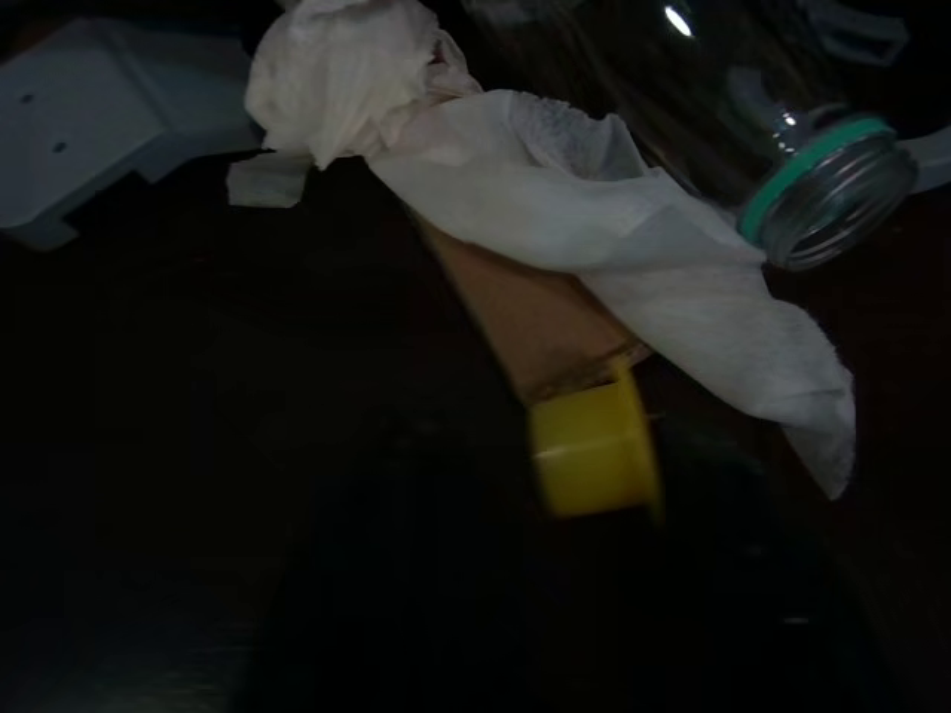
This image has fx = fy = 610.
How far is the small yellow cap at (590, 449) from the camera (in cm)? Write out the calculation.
True span ≈ 1.8 cm
Opposite edges: (534, 462), (649, 436)
Apparent span = √((649 - 534)² + (462 - 436)²) = 118 px
Distance from the camera = focal length · true span / apparent span = 610 · 1.8 / 118 = 9.3 cm
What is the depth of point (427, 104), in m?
0.168
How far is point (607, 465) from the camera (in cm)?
9.2
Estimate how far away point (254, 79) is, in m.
0.169
